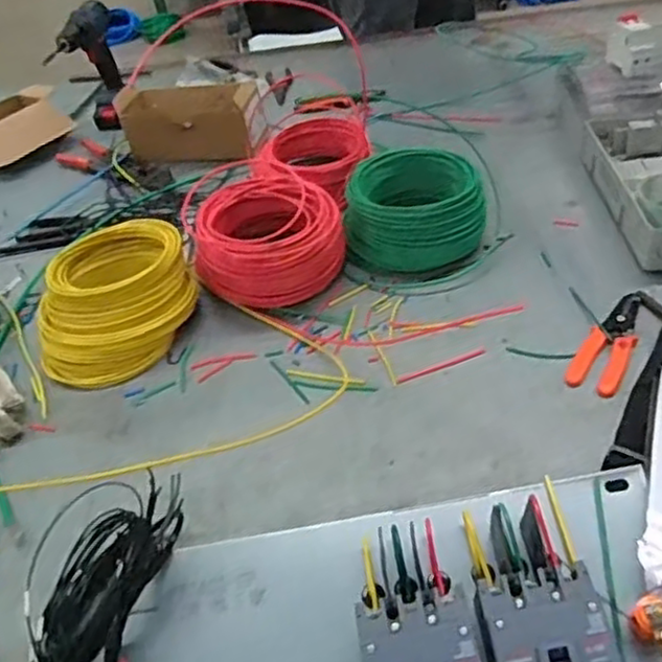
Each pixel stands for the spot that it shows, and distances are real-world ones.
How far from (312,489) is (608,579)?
272mm

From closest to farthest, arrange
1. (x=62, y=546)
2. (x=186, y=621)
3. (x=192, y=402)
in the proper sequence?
(x=186, y=621) < (x=62, y=546) < (x=192, y=402)

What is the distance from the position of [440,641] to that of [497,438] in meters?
0.268

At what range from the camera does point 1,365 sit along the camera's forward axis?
84.8 centimetres

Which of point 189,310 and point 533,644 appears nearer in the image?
point 533,644

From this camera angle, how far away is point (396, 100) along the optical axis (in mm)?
1279

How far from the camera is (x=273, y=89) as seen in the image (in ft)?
4.510

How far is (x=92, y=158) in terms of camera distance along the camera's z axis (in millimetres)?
1250

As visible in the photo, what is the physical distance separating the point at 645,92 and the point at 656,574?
786 mm

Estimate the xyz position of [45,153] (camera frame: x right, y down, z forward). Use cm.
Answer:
(-50.8, -31.9, 128.8)

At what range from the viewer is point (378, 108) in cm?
127.8

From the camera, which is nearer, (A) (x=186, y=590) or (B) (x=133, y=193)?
(A) (x=186, y=590)

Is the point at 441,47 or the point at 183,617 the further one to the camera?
the point at 441,47

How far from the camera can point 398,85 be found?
1.305m

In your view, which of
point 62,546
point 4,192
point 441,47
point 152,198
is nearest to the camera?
point 62,546

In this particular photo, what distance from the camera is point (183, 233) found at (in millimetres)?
941

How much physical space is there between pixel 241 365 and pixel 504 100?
28.57 inches

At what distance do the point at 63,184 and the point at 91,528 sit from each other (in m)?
0.734

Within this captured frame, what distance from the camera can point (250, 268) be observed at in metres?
0.844

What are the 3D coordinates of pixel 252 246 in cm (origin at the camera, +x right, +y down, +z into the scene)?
(-9.2, -10.1, 84.6)

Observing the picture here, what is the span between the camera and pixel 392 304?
85.3cm

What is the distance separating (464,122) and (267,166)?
0.370 metres

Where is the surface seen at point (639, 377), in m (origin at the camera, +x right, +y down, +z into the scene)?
(0.308, 0.045, 0.705)
